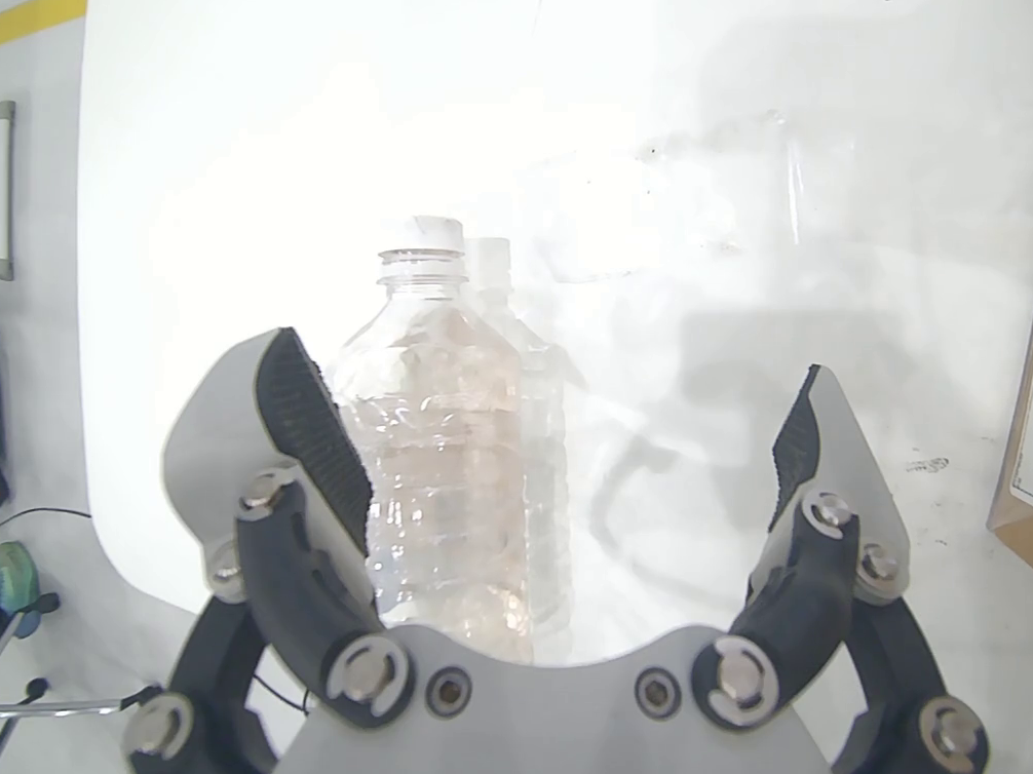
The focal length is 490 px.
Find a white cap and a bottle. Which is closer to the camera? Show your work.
White cap: at (414, 234), depth ~ 16.4 cm
Bottle: at (487, 257), depth ~ 20.0 cm
Compare the depths: 16.4 < 20.0
Closer to the camera: white cap
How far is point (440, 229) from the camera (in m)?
0.167
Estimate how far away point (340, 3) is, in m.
0.207
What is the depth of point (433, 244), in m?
0.165
